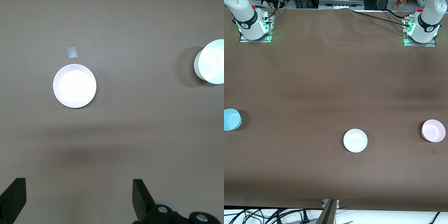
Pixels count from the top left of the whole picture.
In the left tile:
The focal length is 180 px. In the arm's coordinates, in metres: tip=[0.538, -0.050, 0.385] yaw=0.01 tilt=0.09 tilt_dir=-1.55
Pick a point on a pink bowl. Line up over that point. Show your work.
Pink bowl: pixel (74, 86)
Going straight down, the gripper lands at: (88, 112)
Offset right in the picture ≈ -0.036 m
Offset up in the picture ≈ 0.078 m
Picture right, in the arm's axes = (cos(yaw), sin(yaw)) = (cos(0.01), sin(0.01)) = (1.000, 0.010)
Picture up, in the arm's axes = (-sin(yaw), cos(yaw)) = (-0.010, 1.000)
Move = offset right · picture right + offset up · picture up = -0.036 · (1.000, 0.010) + 0.078 · (-0.010, 1.000) = (-0.037, 0.078) m
Goal = tip + move = (0.538, -0.050) + (-0.037, 0.078) = (0.501, 0.028) m
Distance to move = √((-0.037)² + 0.078²) = 0.086 m
Lined up already (within 0.02 m)? 0.086 ≥ 0.02, so no
